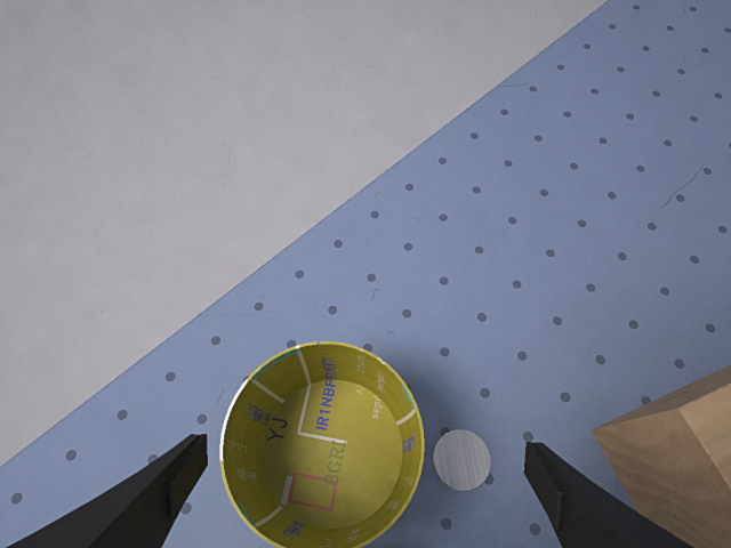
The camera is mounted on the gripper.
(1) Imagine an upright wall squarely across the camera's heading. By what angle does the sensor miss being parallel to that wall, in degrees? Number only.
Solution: 67
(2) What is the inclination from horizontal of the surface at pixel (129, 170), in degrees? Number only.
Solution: 0
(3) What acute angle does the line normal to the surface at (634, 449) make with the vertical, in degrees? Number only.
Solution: 90
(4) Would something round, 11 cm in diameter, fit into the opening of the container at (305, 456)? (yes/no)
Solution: No
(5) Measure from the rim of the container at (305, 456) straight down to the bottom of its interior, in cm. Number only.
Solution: 5
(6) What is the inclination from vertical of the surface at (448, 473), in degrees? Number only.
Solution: 90
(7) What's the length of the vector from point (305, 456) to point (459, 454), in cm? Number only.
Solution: 7
